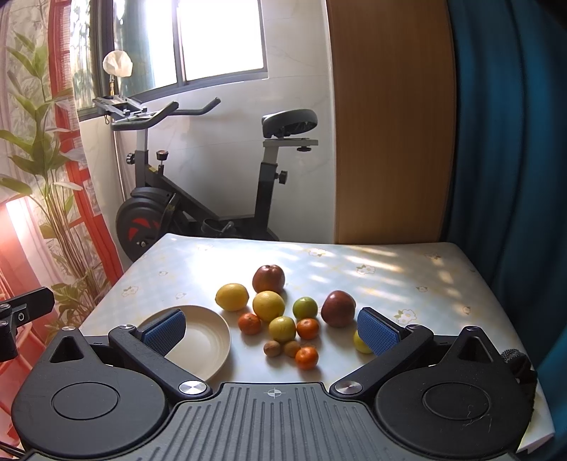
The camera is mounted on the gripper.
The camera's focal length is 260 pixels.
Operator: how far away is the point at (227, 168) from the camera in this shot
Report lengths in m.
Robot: 1.319 metres or so.
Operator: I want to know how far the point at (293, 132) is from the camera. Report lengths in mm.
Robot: Approximately 912 millimetres.
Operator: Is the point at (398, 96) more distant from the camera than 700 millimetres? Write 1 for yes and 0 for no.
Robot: 0
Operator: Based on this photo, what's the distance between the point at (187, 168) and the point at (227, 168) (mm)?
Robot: Best guess: 236 millimetres.
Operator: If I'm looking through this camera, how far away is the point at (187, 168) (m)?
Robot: Estimated at 1.353 metres.
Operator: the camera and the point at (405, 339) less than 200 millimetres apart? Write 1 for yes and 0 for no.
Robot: 1
